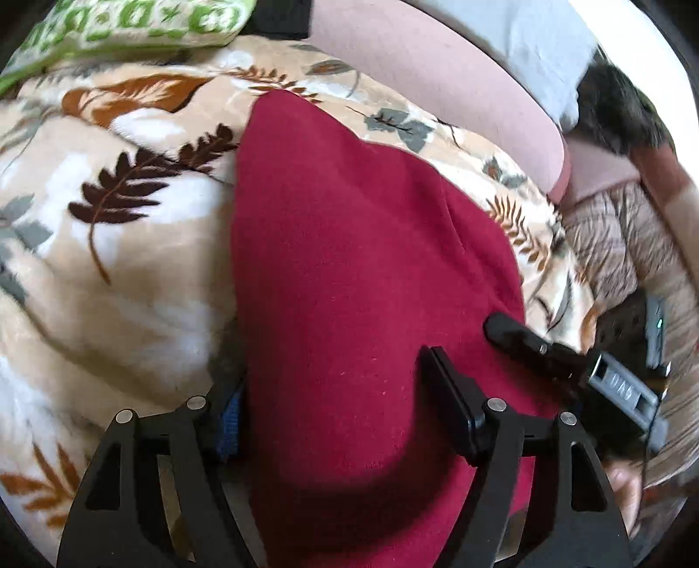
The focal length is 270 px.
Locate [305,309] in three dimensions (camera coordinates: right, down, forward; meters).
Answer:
(-0.014, 0.008, 0.092)

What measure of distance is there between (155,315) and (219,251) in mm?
50

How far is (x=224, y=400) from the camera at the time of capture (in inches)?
2.98

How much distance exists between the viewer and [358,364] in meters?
0.087

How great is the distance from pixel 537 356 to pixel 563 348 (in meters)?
0.016

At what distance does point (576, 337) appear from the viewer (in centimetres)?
31.0

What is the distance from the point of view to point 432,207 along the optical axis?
6.26 inches

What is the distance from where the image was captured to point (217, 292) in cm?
12.5

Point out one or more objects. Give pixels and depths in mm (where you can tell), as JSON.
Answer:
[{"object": "pink cushion", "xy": [437, 74], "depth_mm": 315}, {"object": "brownish quilt", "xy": [620, 244]}, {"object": "green-and-white patterned cloth", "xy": [130, 26]}, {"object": "leaf-patterned blanket", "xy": [130, 218], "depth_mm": 115}, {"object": "dark red garment", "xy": [349, 261], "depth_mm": 104}]

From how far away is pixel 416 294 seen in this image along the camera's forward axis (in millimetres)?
120

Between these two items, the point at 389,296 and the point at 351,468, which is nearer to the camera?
the point at 351,468

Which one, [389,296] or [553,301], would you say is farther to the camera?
[553,301]

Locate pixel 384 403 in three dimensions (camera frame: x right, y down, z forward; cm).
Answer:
(1.3, 3.9, 8.5)

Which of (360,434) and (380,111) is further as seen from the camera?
(380,111)

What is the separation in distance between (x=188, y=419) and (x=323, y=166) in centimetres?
12.8

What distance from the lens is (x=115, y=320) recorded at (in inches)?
3.58

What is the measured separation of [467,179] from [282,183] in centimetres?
28.6

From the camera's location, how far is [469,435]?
65mm
